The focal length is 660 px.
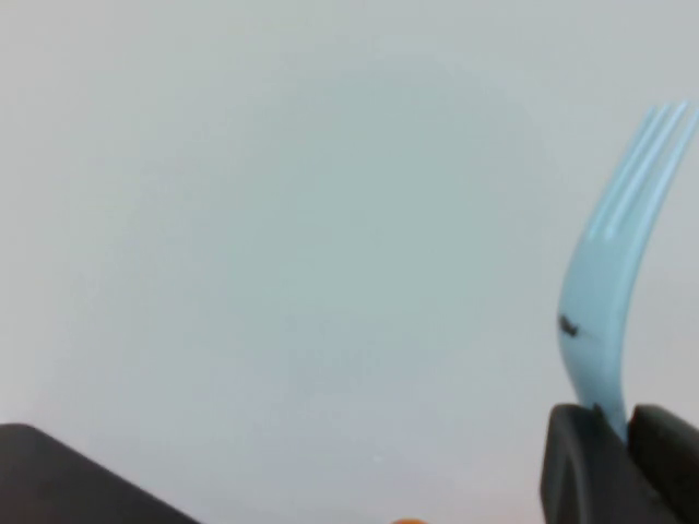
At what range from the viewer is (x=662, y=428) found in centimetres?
10.4

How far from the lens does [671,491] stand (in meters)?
0.086

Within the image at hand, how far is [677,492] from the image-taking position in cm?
8.6

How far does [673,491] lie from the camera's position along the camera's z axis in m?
0.086

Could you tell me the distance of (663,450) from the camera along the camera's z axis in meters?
0.097

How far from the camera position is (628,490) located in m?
0.086

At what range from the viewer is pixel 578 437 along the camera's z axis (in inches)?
4.28

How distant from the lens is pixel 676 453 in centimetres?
9.6

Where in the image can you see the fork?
(617, 262)
